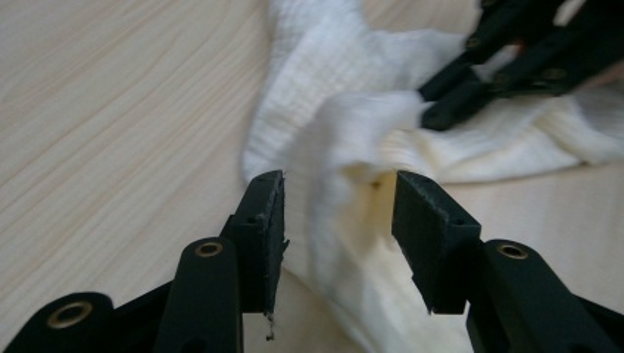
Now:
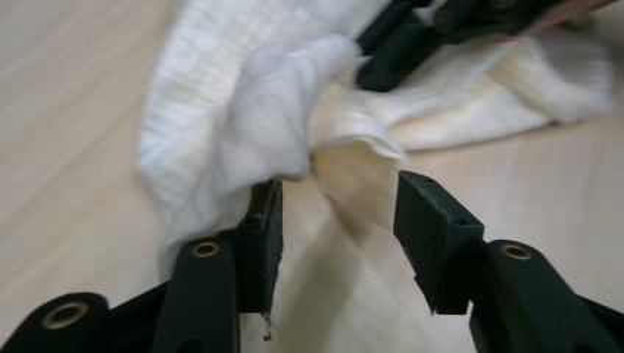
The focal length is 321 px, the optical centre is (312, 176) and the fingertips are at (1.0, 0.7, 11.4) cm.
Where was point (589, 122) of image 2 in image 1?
[613, 164]
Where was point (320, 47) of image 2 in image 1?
[388, 96]
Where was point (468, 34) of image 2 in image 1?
[520, 93]
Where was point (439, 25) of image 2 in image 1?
[496, 84]
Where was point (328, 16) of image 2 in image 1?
[397, 62]
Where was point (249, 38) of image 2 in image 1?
[336, 79]
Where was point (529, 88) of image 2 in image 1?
[564, 135]
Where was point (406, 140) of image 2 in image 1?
[460, 174]
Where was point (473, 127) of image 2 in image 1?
[516, 165]
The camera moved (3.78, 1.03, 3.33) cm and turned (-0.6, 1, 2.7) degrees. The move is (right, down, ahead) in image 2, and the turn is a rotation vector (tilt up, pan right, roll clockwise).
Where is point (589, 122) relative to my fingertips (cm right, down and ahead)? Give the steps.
In image 1: (613, 164)
Lens distortion: small
Corrected for the turn = (613, 164) rotated by (0.6, -1, -2.7) degrees = (602, 147)
Shift in y = 147 − 122 = 25 px
Pixels from centre = 147 − 176 = -29 px
Depth = (focal length × move down − pixels from centre × move ahead) ÷ shift = (321 × 1.03 − (-29) × 3.33) ÷ 25 = (330.63 − (-96.57)) ÷ 25 = 427.2 ÷ 25 = 17.1 cm
Right of the camera ≈ 15.0 cm
Down from the camera ≈ -2.9 cm
Offset = (right, down, depth) − fingertips = (15.0, -2.9, 17.1) − (1.0, 0.7, 11.4) = (14.0, -3.6, 5.7) cm
Is that point where the fingertips would close? no
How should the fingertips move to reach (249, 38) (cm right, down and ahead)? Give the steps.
In image 1: (336, 79)
Lens distortion: small
Corrected for the turn = (336, 79) rotated by (0.6, -1, -2.7) degrees = (326, 75)
Shift in x = 326 − 249 = 77 px
Pixels from centre = 326 − 312 = 14 px
Depth = (focal length × move right − pixels from centre × move ahead) ÷ shift = (321 × 3.78 − 14 × 3.33) ÷ 77 = (1213.38 − 46.62) ÷ 77 = 1166.76 ÷ 77 = 15.2 cm
Right of the camera = (x − centre x) × depth ÷ focal length = (249 − 312) × 15.2 ÷ 321 = -3.0 cm
Down from the camera = (y − centre y) × depth ÷ focal length = (38 − 176) × 15.2 ÷ 321 = -6.5 cm
Offset = (right, down, depth) − fingertips = (-3.0, -6.5, 15.2) − (1.0, 0.7, 11.4) = (-4.0, -7.2, 3.8) cm
Is that point where the fingertips would close? no
